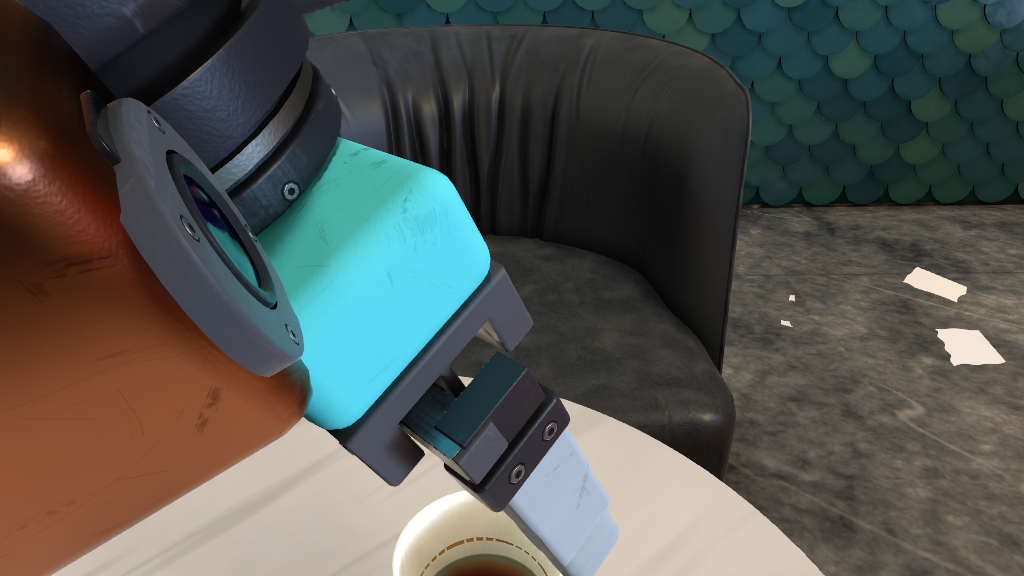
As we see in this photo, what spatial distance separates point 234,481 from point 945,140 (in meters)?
2.495

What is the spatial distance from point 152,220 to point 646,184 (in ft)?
3.130

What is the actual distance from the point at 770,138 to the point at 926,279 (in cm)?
66.9

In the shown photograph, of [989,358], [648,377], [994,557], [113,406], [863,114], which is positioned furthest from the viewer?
[863,114]

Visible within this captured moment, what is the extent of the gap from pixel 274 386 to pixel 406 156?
104.1 cm

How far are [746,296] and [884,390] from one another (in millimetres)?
450

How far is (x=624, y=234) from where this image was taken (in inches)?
41.37

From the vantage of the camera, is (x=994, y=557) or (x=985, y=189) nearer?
(x=994, y=557)

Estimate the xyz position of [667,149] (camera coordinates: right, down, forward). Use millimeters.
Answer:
(217, -194, 920)

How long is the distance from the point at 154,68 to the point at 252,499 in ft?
1.267

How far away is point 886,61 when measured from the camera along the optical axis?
82.49 inches

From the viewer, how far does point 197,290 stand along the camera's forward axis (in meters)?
0.073

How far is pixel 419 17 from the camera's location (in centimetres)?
203.7

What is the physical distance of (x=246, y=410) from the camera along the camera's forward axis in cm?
9.5

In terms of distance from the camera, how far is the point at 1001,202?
2332 millimetres

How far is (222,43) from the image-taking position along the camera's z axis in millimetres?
103

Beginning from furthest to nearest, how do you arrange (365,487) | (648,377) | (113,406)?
(648,377) → (365,487) → (113,406)

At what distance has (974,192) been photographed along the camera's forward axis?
7.566 feet

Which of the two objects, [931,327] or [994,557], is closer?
[994,557]

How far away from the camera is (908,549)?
1049 mm

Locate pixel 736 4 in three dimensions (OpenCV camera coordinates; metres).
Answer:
(0.687, -0.868, 2.014)

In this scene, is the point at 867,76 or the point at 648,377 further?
the point at 867,76

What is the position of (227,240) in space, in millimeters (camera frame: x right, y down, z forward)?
(-38, -6, 88)
